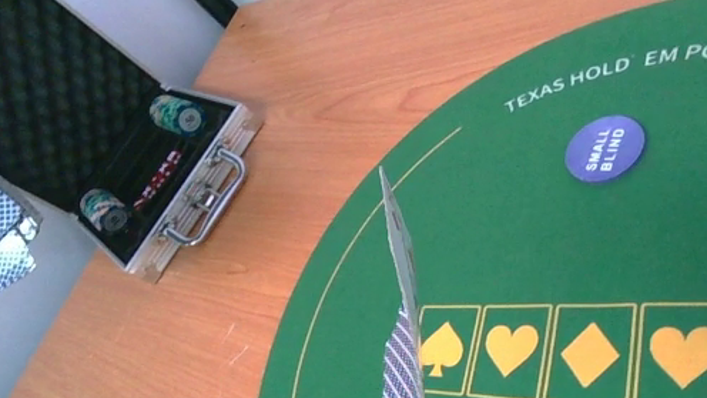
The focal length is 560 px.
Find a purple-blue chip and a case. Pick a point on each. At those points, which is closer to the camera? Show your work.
Purple-blue chip: at (606, 146), depth ≈ 33.2 cm
Case: at (69, 120), depth ≈ 64.8 cm
Compare the depths: 33.2 < 64.8
Closer to the camera: purple-blue chip
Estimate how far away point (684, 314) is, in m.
0.268
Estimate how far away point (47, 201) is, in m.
0.662
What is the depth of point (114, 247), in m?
0.596
